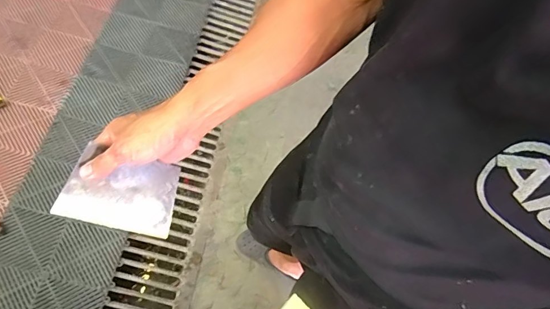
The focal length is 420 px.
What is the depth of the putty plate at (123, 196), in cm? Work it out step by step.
Opposite edges: (68, 177), (174, 203)
Actual size ≈ 13.7 cm
Size in pixels = sqrt((174 - 68)^2 + (203 - 177)^2) = 109 px
Distance from the camera = focal length * actual size / size in pixels = 420 * 13.7 / 109 = 52.8 cm
